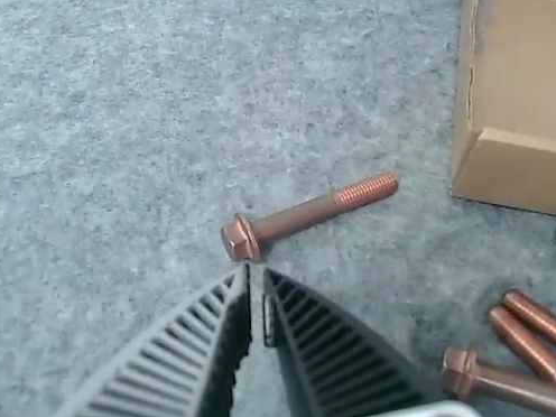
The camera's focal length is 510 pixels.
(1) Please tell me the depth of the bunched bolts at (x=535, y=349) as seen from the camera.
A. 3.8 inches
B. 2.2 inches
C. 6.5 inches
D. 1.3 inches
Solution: C. 6.5 inches
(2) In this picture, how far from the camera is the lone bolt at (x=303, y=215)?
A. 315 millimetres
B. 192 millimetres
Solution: B. 192 millimetres
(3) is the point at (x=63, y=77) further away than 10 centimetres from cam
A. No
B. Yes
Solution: B. Yes
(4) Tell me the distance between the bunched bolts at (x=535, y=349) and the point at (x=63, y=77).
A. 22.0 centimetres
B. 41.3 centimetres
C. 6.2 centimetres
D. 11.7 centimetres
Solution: A. 22.0 centimetres
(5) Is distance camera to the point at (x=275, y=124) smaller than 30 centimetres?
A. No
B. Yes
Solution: B. Yes
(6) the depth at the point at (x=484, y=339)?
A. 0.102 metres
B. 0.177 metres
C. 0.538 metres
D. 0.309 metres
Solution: B. 0.177 metres
